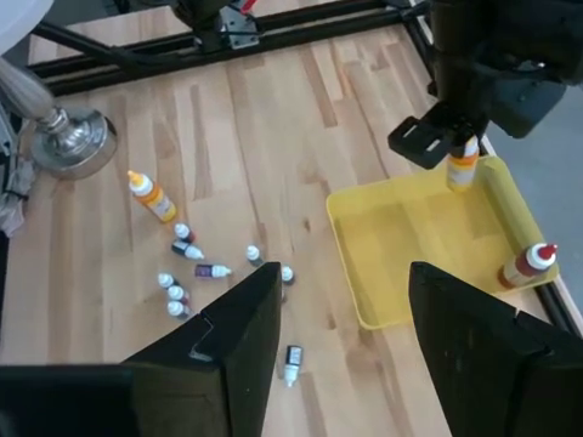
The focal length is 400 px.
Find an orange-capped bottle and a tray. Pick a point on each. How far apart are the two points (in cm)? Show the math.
Orange-capped bottle: pixel (150, 194), depth ≈ 53.2 cm
Tray: pixel (406, 222), depth ≈ 58.2 cm
Difference across the image ≈ 35.9 cm
Depth difference = 58.2 - 53.2 = 5.0 cm
Total distance = sqrt(difference across the image^2 + depth difference^2) = sqrt(35.9^2 + 5.0^2) = 36.2 cm
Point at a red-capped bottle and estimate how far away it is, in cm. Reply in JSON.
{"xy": [530, 265], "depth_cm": 46.2}
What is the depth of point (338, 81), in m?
0.70
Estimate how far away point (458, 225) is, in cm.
57.7
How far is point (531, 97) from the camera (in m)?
0.33
